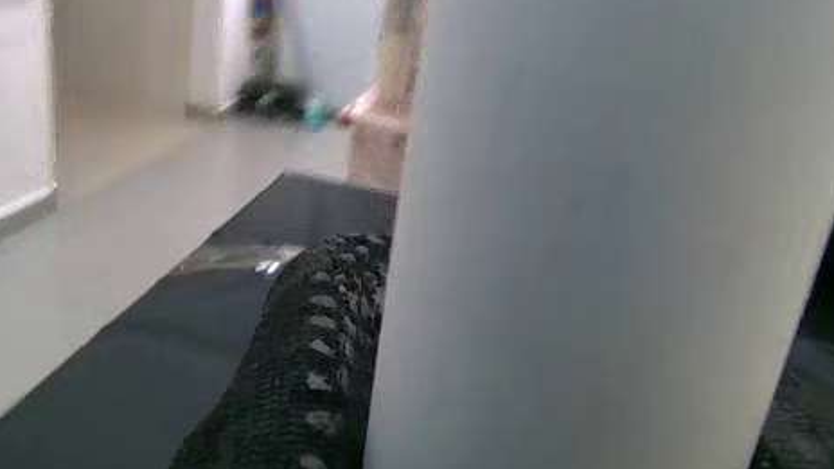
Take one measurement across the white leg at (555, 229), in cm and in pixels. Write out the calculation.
Physical span ~ 3.3 cm
Opposite edges: (399, 206), (815, 268)
Apparent span = sqrt((815 - 399)**2 + (268 - 206)**2) = 421 px
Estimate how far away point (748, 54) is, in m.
0.049
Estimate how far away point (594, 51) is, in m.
0.052
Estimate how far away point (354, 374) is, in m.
0.065
